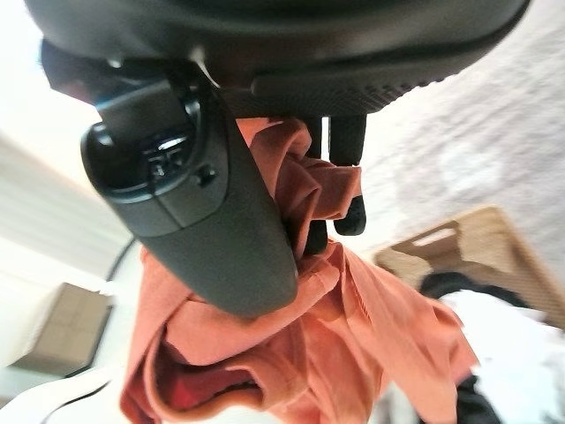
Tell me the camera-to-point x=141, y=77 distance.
47 mm
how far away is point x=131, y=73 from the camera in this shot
47 mm
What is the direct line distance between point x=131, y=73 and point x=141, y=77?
2 mm
